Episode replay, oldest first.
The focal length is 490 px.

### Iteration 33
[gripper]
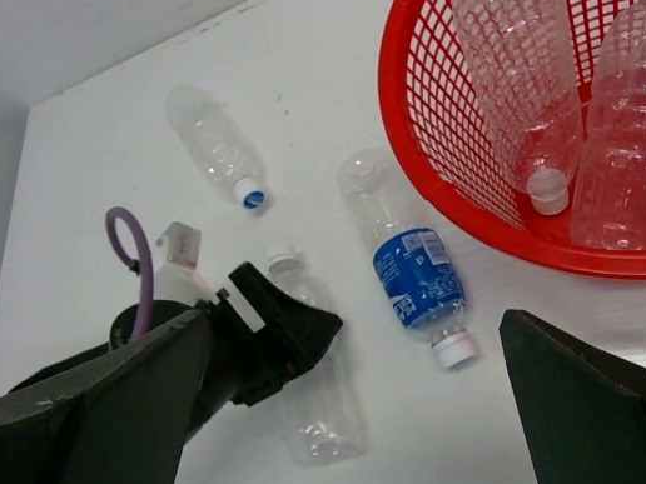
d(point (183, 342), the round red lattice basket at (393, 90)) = 0.19 metres
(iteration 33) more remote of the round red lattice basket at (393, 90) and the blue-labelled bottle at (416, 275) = the blue-labelled bottle

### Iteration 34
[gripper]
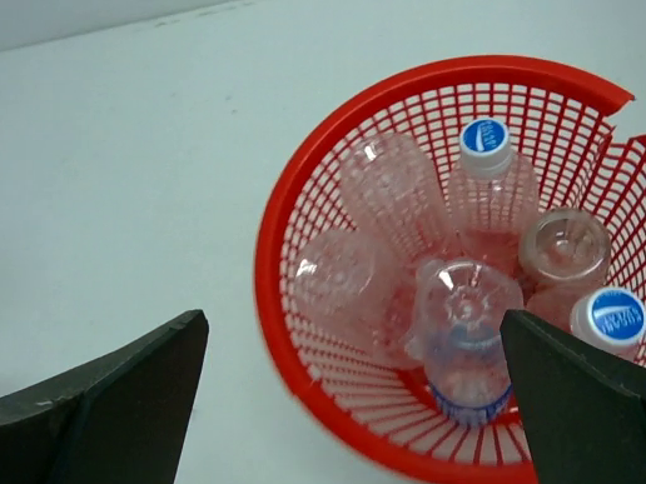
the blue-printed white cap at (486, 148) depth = 0.28 metres
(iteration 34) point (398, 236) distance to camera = 0.31 metres
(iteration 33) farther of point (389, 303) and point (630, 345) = point (389, 303)
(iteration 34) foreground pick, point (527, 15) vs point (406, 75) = point (406, 75)
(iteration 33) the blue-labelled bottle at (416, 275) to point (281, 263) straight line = 0.18 metres
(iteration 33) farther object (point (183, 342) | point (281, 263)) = point (281, 263)
